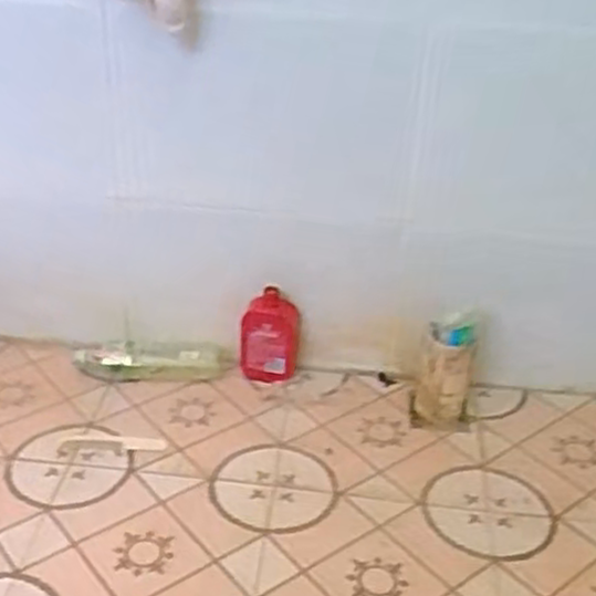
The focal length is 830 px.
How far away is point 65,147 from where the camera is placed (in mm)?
1321

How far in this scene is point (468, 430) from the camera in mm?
1266

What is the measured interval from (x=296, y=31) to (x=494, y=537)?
0.713 meters

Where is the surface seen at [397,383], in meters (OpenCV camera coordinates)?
(0.161, 0.138, 1.348)

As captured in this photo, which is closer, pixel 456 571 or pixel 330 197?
pixel 456 571

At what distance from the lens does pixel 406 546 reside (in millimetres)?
1060

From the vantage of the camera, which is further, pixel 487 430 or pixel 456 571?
pixel 487 430

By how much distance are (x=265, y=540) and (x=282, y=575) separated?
0.193 feet

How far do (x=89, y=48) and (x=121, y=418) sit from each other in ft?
1.771

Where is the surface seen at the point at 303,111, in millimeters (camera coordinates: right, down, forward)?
(8, -272, 1229)

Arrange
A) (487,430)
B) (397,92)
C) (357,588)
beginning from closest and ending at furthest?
(357,588) < (397,92) < (487,430)

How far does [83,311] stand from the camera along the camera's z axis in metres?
1.421

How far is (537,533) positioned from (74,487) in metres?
0.629

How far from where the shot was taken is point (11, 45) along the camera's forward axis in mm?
1220

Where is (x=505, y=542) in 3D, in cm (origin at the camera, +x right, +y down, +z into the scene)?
(27.0, 31.7, 107.6)

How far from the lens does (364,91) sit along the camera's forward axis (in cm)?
112.8

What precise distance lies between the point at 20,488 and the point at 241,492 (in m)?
0.307

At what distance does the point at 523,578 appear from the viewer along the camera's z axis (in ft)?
3.357

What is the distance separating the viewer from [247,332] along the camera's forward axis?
52.85 inches

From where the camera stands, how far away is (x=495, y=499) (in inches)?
44.84

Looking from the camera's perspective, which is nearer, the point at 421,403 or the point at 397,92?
the point at 397,92

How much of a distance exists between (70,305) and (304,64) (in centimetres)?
58.9

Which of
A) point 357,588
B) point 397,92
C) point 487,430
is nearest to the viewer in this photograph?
point 357,588
